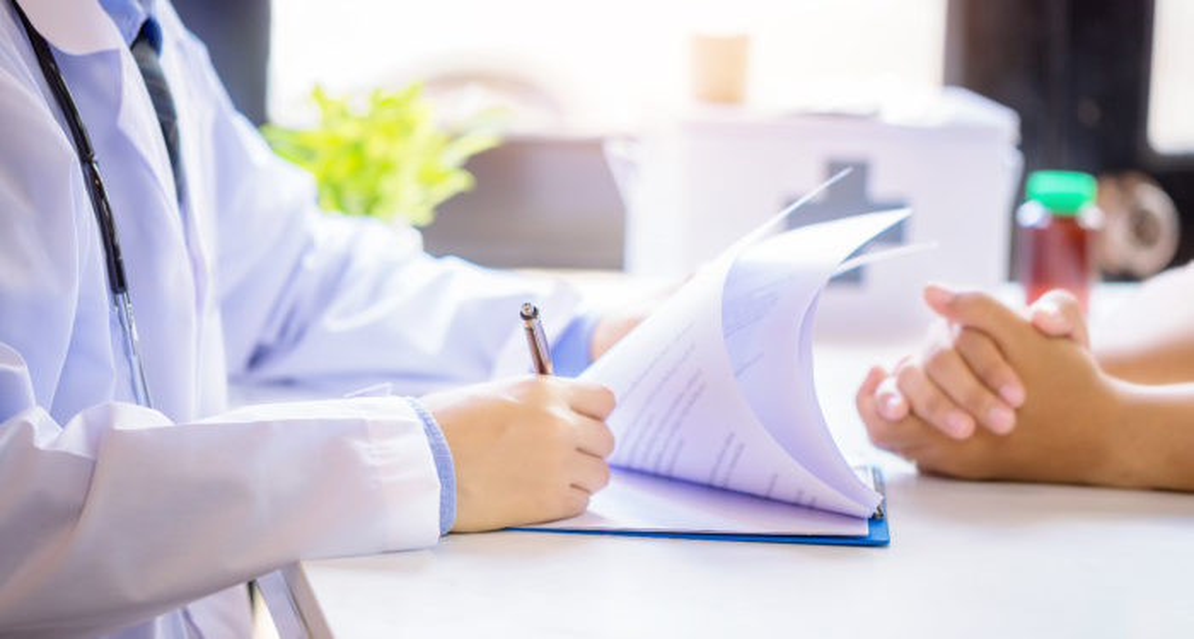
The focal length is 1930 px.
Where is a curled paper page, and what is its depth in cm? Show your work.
Position in the image: (739, 374)
Endpoints: (698, 483), (804, 227)
Size in the image = √((804 − 698)² + (483 − 227)²) = 277 px
Real size ≈ 15.5 cm
Distance = focal length × real size ÷ size in the image = 1930 × 15.5 ÷ 277 = 108.0 cm
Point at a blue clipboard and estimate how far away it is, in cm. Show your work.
Position in the image: (870, 539)
Endpoints: (509, 529), (884, 525)
Size in the image = √((884 − 509)² + (529 − 525)²) = 375 px
Real size ≈ 20.5 cm
Distance = focal length × real size ÷ size in the image = 1930 × 20.5 ÷ 375 = 105.5 cm
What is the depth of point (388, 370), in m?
1.405
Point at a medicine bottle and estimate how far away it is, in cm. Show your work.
Position in the image: (1058, 234)
Endpoints: (1051, 288), (1063, 171)
Size in the image = √((1063 − 1051)² + (288 − 171)²) = 118 px
Real size ≈ 10.4 cm
Distance = focal length × real size ÷ size in the image = 1930 × 10.4 ÷ 118 = 170.1 cm
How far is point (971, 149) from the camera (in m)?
1.775
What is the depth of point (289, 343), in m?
1.458
